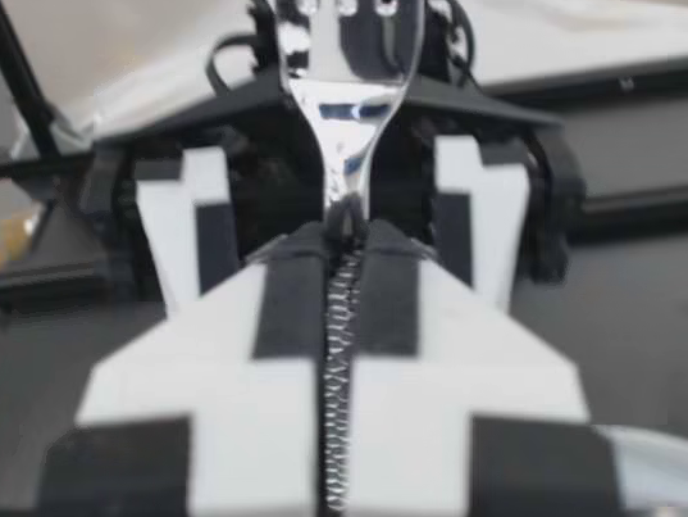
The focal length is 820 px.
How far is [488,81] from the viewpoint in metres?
0.750

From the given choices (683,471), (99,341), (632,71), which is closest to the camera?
(683,471)

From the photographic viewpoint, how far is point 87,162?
2.490 ft

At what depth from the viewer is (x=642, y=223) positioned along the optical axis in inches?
23.51

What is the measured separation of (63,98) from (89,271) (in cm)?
21.7

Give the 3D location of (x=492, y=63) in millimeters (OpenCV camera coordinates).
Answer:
(144, -188, 788)

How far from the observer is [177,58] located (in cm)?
81.0

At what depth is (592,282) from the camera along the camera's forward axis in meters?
0.562

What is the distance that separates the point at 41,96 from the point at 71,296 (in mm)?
208

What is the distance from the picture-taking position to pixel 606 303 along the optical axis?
0.546 metres

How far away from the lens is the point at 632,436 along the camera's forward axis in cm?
45.2

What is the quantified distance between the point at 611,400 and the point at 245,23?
51.8cm

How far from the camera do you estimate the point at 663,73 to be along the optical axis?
713mm

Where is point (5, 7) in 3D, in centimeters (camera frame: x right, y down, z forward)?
(-28.3, -21.1, 67.7)

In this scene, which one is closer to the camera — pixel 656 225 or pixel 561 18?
pixel 656 225

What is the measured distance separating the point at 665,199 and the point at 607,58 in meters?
0.227

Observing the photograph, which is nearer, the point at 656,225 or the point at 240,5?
the point at 656,225
